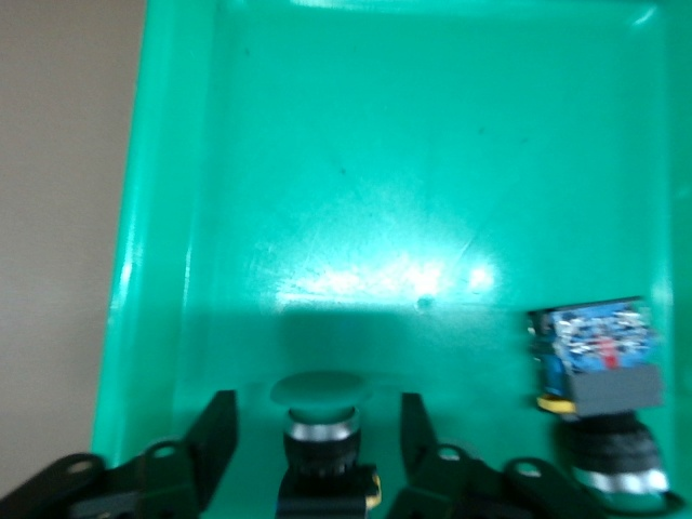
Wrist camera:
### gap between jaw tips and the green tray seen at x=323, y=162? Tell me briefly.
About 10.8 centimetres.

